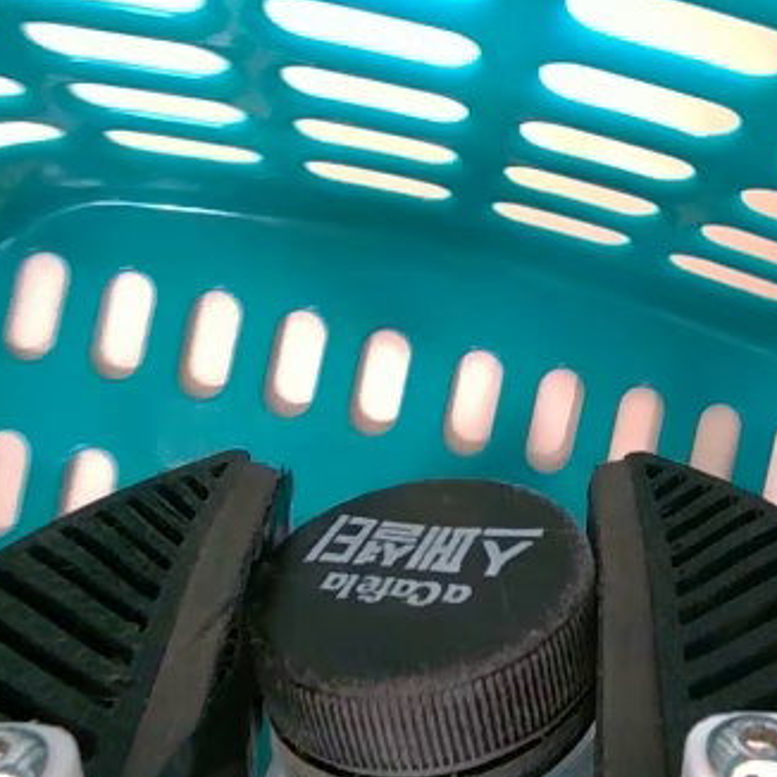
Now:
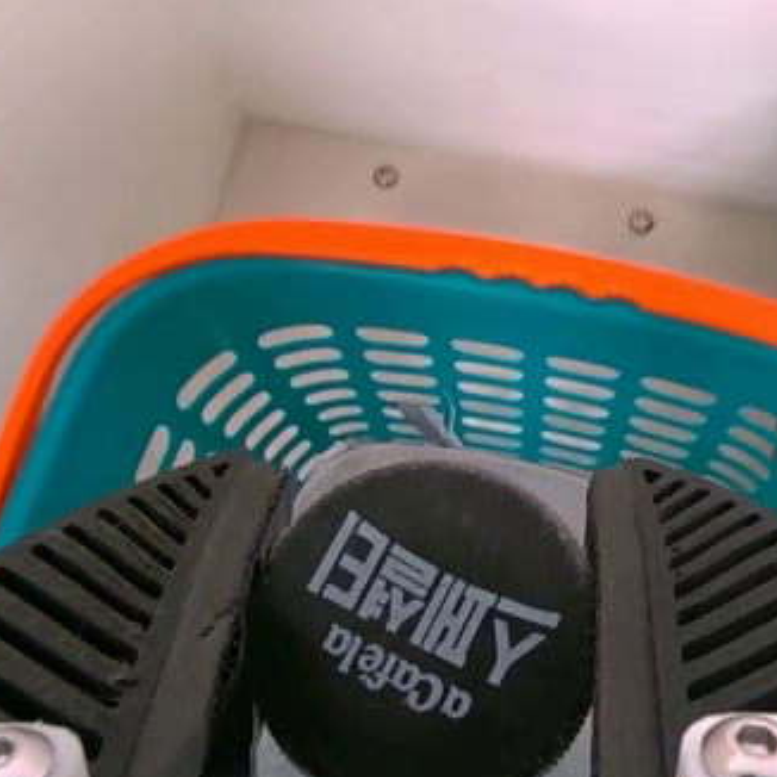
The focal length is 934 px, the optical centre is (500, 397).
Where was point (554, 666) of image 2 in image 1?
moved
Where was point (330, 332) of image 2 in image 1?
out of view
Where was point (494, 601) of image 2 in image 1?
moved
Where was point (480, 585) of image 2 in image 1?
moved
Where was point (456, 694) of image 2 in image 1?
moved
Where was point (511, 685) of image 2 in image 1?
moved
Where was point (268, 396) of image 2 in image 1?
out of view
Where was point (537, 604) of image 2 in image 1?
moved
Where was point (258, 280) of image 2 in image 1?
out of view
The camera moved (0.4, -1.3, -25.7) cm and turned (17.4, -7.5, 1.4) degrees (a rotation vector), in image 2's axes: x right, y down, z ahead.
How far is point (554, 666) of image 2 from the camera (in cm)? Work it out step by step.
In image 1: it moved, so can't triangulate
Depth ~ 9.8 cm
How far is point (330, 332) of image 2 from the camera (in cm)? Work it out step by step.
In image 1: out of view, so can't triangulate
Depth ~ 33.2 cm
